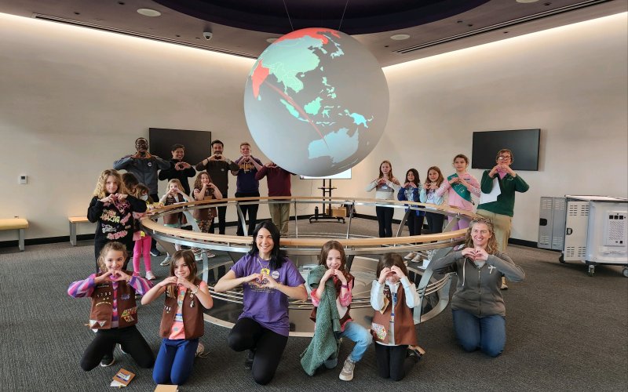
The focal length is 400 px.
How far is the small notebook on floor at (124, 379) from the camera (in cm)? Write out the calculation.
Edges: (126, 369), (112, 387)
Actual size ≈ 16.2 cm
Size in the image = √((126 − 112)² + (387 − 369)²) = 23 px
Depth = focal length × actual size / size in the image = 400 × 16.2 / 23 = 281.7 cm
